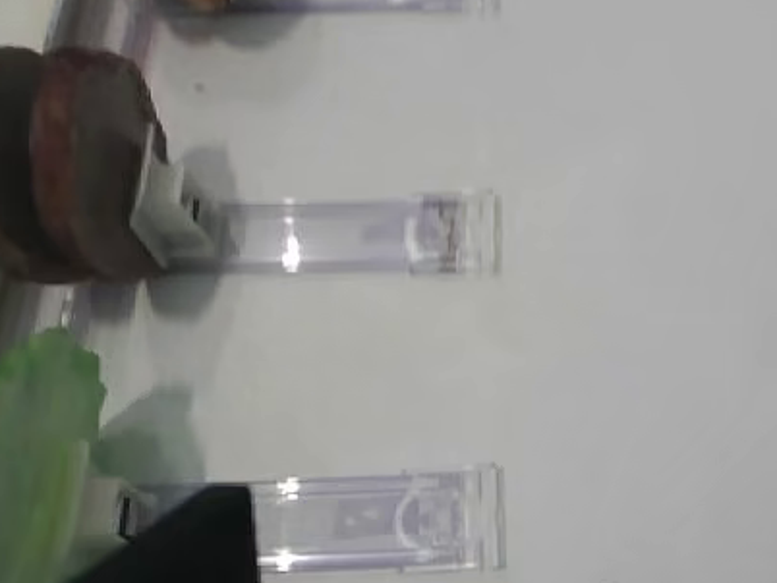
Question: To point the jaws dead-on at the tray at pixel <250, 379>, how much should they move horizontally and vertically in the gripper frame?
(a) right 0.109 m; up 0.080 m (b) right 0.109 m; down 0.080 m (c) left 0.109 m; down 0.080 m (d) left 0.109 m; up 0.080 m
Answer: (c) left 0.109 m; down 0.080 m

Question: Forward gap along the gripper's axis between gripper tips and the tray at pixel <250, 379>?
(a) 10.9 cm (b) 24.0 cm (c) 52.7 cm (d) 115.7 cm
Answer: (b) 24.0 cm

